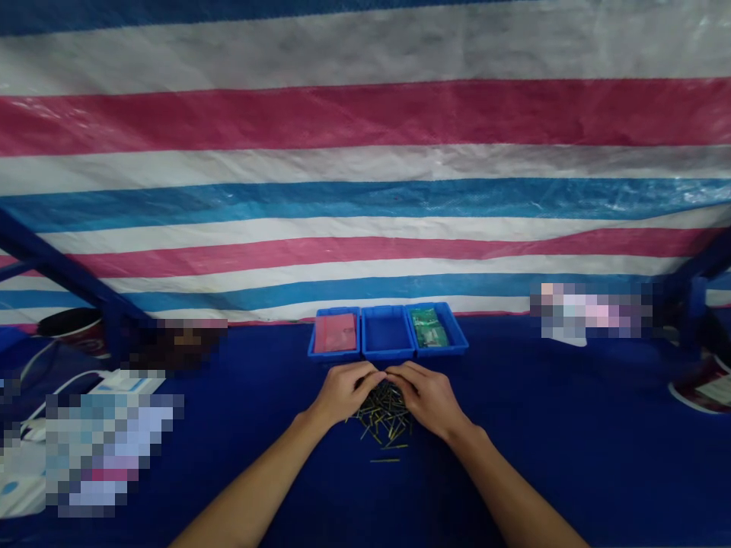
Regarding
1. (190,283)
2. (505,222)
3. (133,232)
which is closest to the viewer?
(505,222)

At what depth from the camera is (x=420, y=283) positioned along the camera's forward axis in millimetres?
532

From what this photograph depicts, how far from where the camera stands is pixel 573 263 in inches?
18.13

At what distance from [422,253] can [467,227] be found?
0.11 meters

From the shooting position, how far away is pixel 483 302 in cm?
54.4

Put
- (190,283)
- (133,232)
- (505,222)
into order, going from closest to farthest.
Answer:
(505,222) → (133,232) → (190,283)

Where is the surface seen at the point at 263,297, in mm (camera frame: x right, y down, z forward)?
(-223, 68, 534)

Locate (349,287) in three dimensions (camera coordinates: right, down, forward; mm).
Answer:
(-34, 39, 533)

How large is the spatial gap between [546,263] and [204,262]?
0.68 m

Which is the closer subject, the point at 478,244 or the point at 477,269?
the point at 478,244

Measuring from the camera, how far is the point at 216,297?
0.52m

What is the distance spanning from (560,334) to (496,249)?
0.839 ft

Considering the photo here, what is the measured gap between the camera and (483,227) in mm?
390

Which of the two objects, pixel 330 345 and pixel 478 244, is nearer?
pixel 478 244

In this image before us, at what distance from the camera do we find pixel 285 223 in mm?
436

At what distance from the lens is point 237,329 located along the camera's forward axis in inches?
24.17

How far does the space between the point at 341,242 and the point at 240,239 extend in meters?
0.18

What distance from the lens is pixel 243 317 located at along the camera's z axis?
576 millimetres

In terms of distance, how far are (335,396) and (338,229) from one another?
35.1 centimetres

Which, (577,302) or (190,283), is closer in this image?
(577,302)

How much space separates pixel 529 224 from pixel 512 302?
25.8 centimetres

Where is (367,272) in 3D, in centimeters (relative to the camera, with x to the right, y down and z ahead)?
(0.6, -0.5, 52.7)

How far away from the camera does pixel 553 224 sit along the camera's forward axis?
0.37 m
